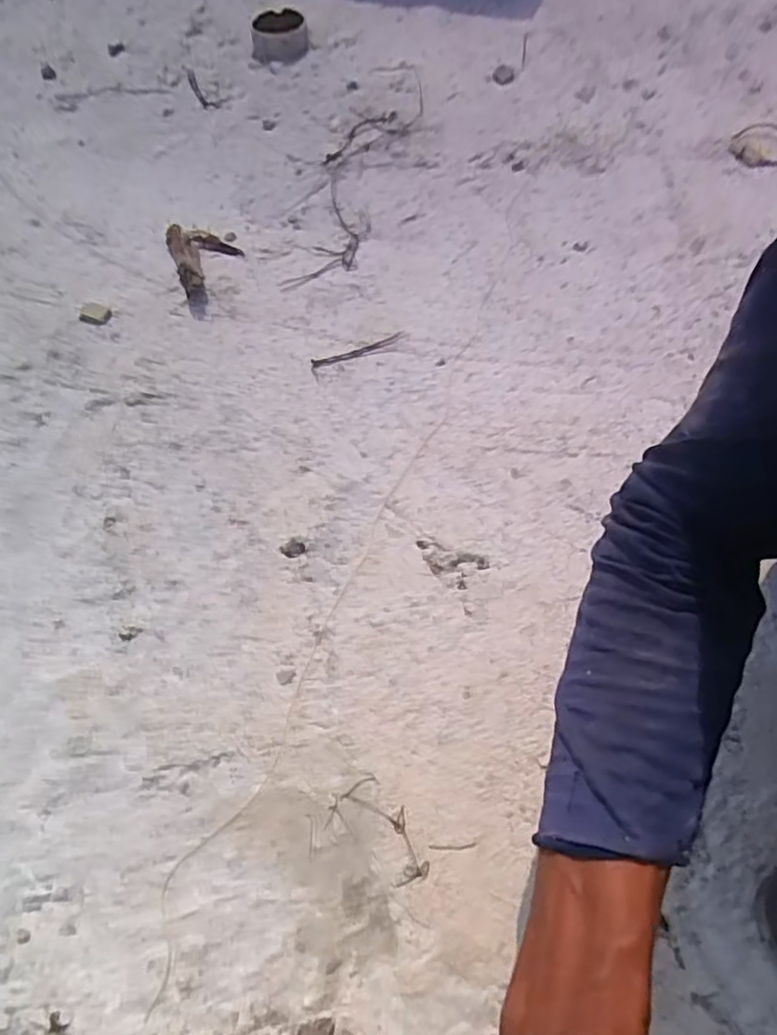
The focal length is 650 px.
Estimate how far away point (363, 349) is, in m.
0.694
